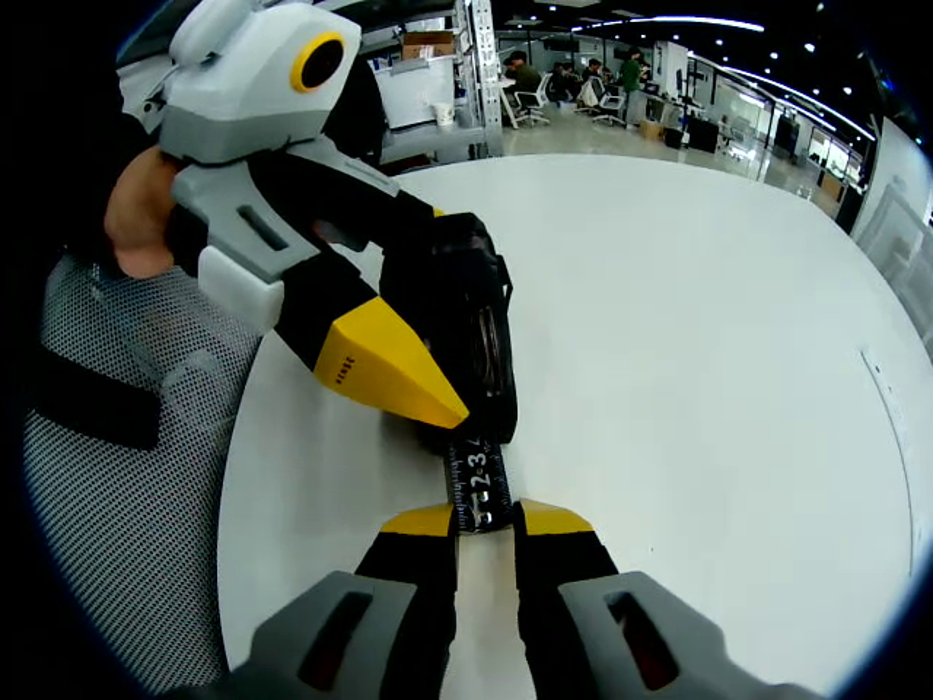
the tape measure at column 477, row 484 real width: 2.3 cm
the tape measure at column 477, row 484 distance from lens: 11.4 cm
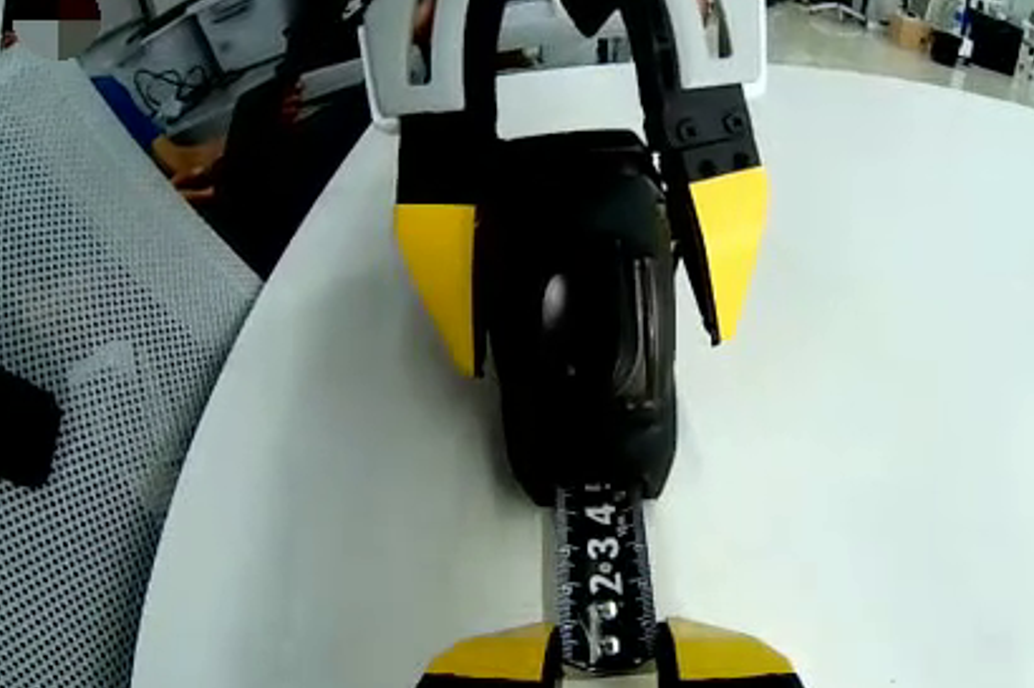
the numbered blade at column 601, row 538 real width: 2.3 cm
the numbered blade at column 601, row 538 distance from lens: 13.1 cm
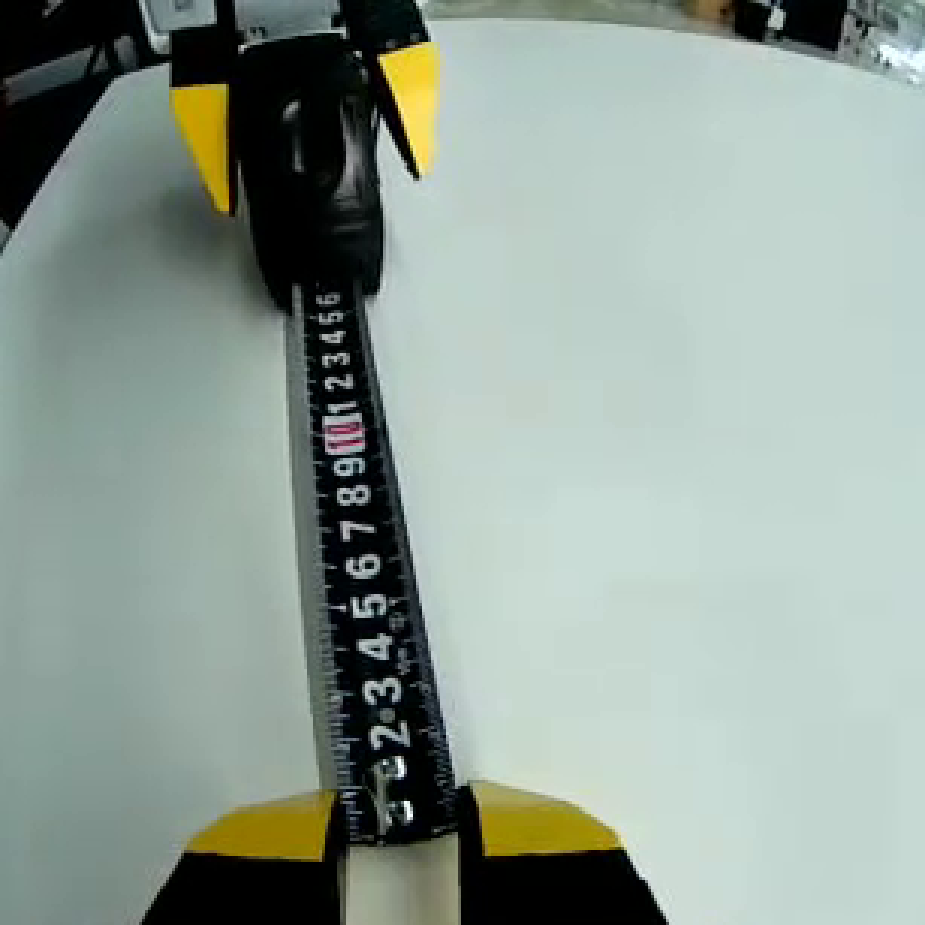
the tape measure at column 378, row 703 distance from lens: 13.1 cm
